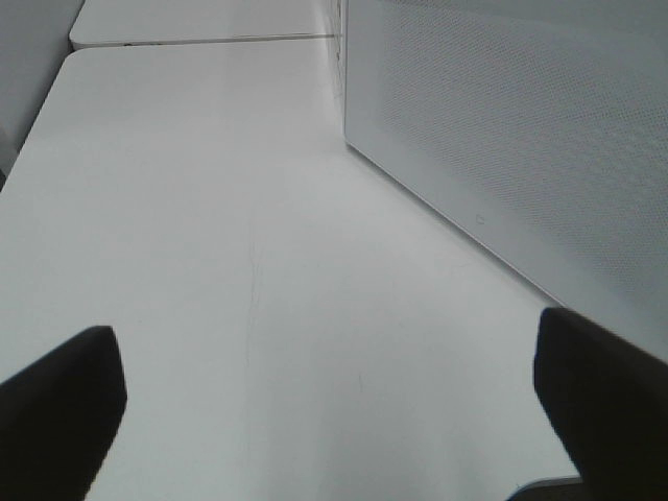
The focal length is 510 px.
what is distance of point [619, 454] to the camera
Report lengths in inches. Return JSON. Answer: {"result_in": 3.6}
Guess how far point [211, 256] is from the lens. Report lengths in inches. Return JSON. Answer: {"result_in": 18.0}
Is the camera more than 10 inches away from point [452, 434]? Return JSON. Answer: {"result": true}
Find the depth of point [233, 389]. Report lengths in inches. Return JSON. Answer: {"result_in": 14.8}
